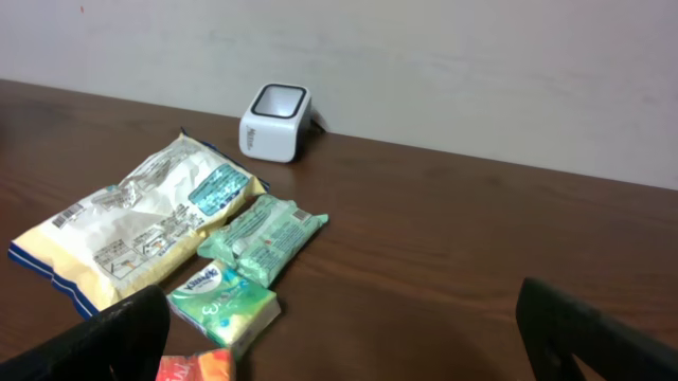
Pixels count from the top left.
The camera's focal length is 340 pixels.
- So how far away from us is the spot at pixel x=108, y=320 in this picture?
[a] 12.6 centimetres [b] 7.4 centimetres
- b
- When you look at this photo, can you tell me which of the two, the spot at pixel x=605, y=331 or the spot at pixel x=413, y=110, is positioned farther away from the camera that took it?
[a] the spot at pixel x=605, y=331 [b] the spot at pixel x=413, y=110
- b
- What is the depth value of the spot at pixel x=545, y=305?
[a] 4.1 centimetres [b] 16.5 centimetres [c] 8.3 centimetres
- c
